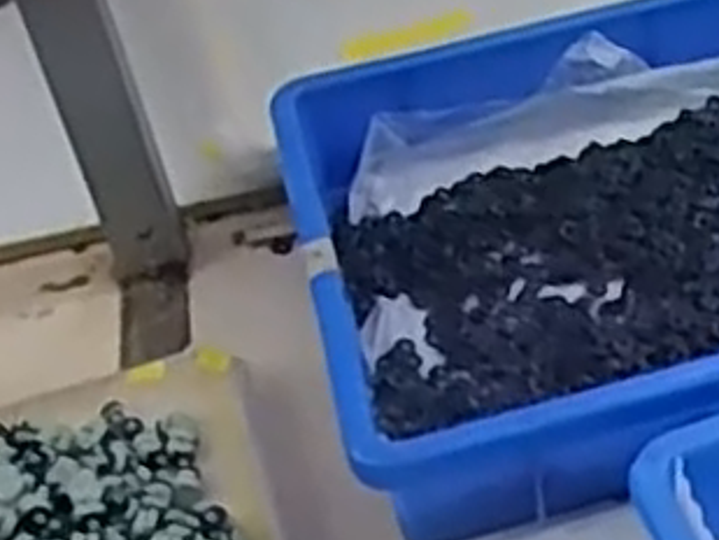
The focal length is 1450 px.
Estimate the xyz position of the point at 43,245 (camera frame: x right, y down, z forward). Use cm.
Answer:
(-15.0, -1.3, 71.6)

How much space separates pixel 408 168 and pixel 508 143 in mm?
50

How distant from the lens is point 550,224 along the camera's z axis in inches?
25.00

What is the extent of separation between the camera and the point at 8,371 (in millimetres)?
655

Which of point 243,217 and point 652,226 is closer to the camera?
point 652,226

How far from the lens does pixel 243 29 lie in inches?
34.41

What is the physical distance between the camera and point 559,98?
26.56 inches

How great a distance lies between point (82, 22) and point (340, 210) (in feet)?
0.488

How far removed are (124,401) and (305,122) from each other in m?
0.147

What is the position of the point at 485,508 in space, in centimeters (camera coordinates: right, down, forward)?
(4.4, 8.3, 51.3)

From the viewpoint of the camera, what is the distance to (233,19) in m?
0.874

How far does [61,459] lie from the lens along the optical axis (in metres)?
0.568

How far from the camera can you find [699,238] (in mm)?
614

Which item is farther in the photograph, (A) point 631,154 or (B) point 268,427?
(A) point 631,154

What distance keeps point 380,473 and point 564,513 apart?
0.074 m

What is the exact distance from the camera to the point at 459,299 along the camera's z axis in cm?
61.5

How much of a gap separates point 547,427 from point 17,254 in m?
0.327

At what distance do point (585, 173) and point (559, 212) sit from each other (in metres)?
0.033

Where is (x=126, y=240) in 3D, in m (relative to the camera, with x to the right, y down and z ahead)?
(-0.104, -0.014, 0.673)

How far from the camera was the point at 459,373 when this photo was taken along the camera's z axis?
58.1 centimetres
